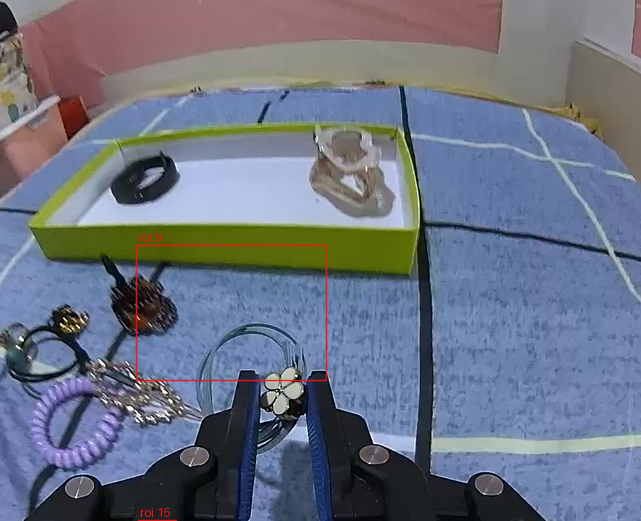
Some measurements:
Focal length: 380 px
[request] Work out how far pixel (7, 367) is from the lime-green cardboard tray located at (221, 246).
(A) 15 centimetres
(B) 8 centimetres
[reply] A
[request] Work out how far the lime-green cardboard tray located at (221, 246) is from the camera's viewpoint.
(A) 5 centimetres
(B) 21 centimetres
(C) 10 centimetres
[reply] B
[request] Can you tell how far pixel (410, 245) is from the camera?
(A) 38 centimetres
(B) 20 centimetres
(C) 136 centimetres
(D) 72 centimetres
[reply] B
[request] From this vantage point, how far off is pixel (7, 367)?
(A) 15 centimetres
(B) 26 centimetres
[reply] A
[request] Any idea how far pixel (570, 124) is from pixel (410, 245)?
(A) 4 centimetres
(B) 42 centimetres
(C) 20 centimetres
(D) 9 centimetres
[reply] B
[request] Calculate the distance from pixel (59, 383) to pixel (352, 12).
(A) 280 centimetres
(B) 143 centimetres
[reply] B
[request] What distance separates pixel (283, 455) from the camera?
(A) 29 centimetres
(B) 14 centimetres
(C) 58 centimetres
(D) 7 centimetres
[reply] B
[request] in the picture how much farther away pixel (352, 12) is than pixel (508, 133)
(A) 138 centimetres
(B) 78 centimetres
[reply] B
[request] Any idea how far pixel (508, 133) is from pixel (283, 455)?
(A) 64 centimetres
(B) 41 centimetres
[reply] B
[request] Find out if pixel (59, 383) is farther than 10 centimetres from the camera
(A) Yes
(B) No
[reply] A
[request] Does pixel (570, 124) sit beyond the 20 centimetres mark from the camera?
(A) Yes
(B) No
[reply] A
